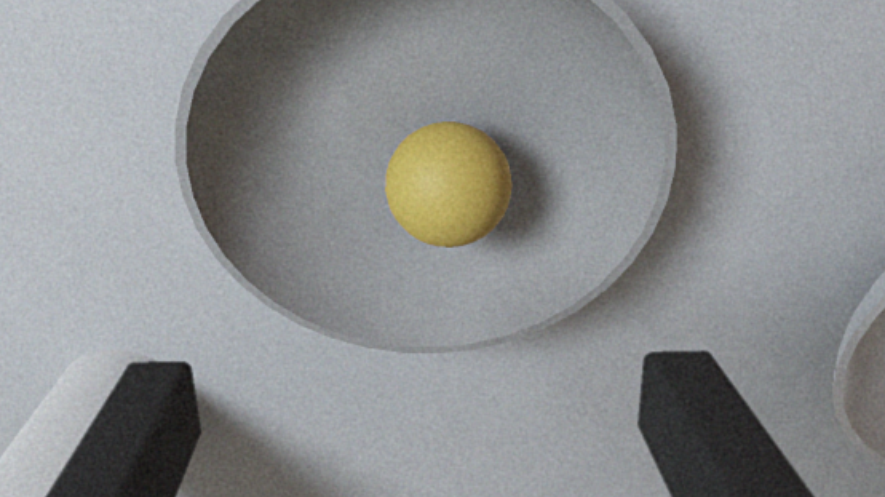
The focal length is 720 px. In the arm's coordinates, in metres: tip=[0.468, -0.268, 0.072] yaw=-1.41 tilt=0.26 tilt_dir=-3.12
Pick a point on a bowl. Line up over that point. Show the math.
Bowl: pixel (395, 67)
Spot straight below the gripper: (420, 74)
Error right in the image ~ -0.007 m
Error up in the image ~ 0.002 m
Image right, in the arm's axes = (cos(yaw), sin(yaw)) = (cos(-1.41), sin(-1.41)) = (0.160, -0.987)
Image up, in the arm's axes = (-sin(yaw), cos(yaw)) = (0.987, 0.160)
Move = error right * image right + error up * image up = -0.007 * (0.160, -0.987) + 0.002 * (0.987, 0.160) = (0.001, 0.007) m
Goal = tip + move = (0.468, -0.268) + (0.001, 0.007) = (0.469, -0.261) m
Length of the move = sqrt(0.001**2 + 0.007**2) = 0.007 m
Lined up before the move (within 0.02 m)? 0.007 < 0.02, so yes
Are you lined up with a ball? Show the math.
Ball: pixel (448, 184)
Spot straight below the gripper: (420, 74)
Error right in the image ~ 0.007 m
Error up in the image ~ -0.016 m
Image right, in the arm's axes = (cos(yaw), sin(yaw)) = (cos(-1.41), sin(-1.41)) = (0.160, -0.987)
Image up, in the arm's axes = (-sin(yaw), cos(yaw)) = (0.987, 0.160)
Move = error right * image right + error up * image up = 0.007 * (0.160, -0.987) + (-0.016) * (0.987, 0.160) = (-0.015, -0.009) m
Goal = tip + move = (0.468, -0.268) + (-0.015, -0.009) = (0.453, -0.277) m
Length of the move = sqrt((-0.015)**2 + (-0.009)**2) = 0.017 m
Lined up (within 0.02 m)? 0.017 < 0.02, so yes
